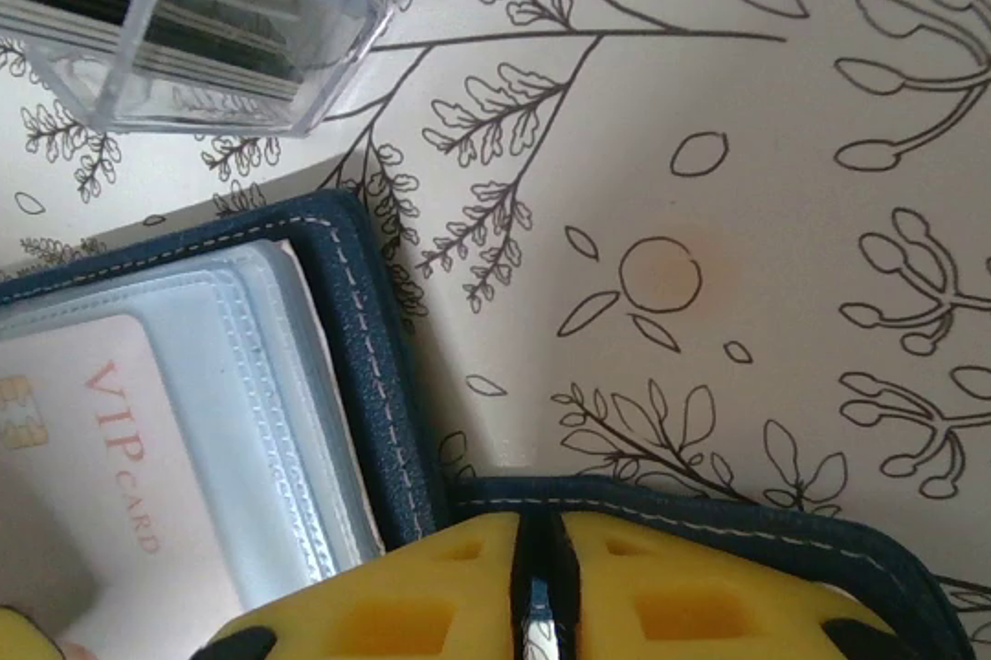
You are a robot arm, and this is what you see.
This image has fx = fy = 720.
Would telling the robot to swing its gripper rightward in the camera frame send it toward it or away from it, with respect to the pink VIP card @ [101, 457]?
away from it
Viewed in portrait after a clockwise quarter-turn, does the pink VIP card @ [101, 457] lie toward the bottom or top?
top
